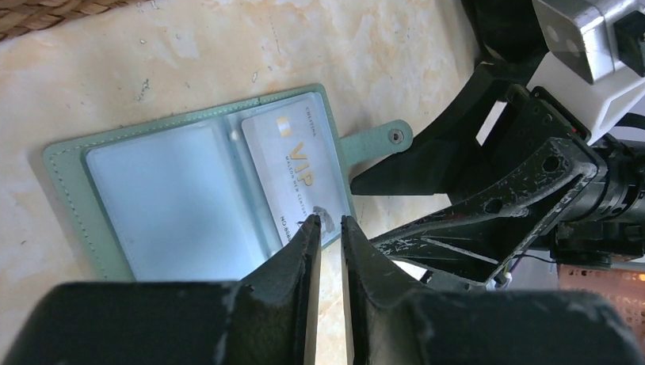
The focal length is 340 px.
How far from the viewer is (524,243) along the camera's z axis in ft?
0.589

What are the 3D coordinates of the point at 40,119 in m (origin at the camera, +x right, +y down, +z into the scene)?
(-0.104, -0.023, 0.128)

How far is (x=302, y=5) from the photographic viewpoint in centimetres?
22.1

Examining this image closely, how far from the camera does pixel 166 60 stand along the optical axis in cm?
16.0

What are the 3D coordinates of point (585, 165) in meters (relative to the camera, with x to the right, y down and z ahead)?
(0.116, -0.008, 0.147)

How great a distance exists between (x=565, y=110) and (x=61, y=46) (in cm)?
23.4

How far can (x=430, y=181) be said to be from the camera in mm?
248

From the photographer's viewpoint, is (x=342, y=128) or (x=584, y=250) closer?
(x=342, y=128)

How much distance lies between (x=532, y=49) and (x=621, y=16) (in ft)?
0.907

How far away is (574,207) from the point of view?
0.198 metres

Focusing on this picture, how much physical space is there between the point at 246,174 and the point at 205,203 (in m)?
0.028

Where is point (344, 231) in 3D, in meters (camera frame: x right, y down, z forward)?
(0.008, 0.018, 0.124)

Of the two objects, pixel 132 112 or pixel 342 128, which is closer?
pixel 132 112

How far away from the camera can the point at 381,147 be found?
0.239 m

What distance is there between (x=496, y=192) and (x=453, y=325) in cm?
16.3

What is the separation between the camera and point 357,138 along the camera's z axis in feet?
0.797

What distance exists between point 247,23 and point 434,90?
22.5 centimetres

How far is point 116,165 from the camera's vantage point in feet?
0.460

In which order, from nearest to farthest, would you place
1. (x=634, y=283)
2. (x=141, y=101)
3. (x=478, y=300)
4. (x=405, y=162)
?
(x=478, y=300) → (x=141, y=101) → (x=405, y=162) → (x=634, y=283)

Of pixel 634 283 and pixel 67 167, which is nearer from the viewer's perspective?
pixel 67 167

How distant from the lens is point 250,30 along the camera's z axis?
193 millimetres

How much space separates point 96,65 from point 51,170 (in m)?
0.046

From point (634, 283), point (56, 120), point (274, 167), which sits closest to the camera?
point (56, 120)
